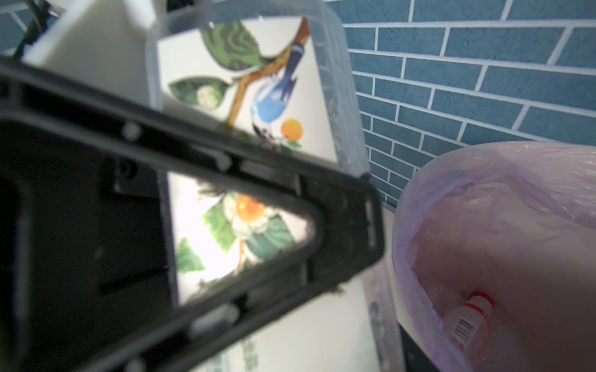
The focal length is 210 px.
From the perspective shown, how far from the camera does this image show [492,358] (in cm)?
33.3

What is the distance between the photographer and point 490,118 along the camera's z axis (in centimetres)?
32.3

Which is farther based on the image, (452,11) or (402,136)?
(402,136)

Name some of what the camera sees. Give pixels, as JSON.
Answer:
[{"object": "red-capped bottle", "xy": [469, 322]}, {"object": "clear square bottle", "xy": [258, 80]}]

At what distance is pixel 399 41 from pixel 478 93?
15.1 centimetres

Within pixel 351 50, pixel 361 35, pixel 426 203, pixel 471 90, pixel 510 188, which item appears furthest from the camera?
pixel 351 50

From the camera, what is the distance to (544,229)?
0.26 m

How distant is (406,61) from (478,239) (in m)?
0.30

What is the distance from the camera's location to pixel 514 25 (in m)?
0.26

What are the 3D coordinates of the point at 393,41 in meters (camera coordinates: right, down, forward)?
(0.161, -0.257, 0.374)

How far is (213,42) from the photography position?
0.05 metres

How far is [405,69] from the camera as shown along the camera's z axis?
0.38 meters

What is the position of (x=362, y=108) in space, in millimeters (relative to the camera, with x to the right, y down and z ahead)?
(144, -196, 505)

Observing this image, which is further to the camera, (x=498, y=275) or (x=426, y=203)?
(x=498, y=275)

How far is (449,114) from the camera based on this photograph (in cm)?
36.5

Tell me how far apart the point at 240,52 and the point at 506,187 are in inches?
13.13

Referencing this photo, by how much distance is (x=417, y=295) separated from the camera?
13.8 cm

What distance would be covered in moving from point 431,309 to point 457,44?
35.7 cm
